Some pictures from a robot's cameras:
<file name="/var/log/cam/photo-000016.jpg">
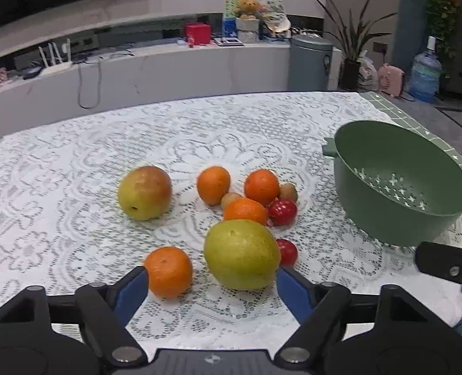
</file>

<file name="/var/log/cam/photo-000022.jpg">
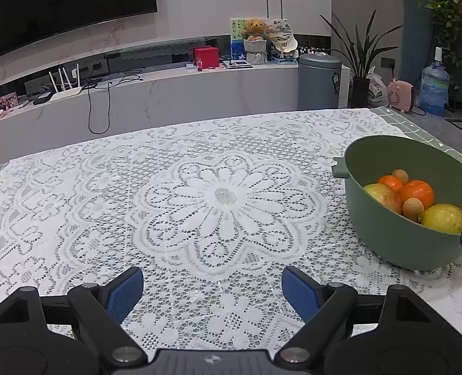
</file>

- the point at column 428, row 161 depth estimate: 33.3 cm
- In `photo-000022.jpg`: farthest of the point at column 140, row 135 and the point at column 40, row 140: The point at column 40, row 140
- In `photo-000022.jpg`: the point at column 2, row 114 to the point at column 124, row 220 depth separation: 99.7 cm
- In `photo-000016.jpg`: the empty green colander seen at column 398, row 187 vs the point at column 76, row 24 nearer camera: The empty green colander seen at column 398, row 187
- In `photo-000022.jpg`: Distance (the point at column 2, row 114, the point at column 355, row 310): 201.6 cm
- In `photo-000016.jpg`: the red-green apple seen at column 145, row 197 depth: 29.8 cm
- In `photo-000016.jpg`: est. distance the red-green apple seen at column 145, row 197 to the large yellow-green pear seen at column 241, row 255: 12.9 cm
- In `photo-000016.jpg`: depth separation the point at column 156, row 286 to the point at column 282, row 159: 19.9 cm
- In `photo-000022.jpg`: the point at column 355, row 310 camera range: 8.8 cm
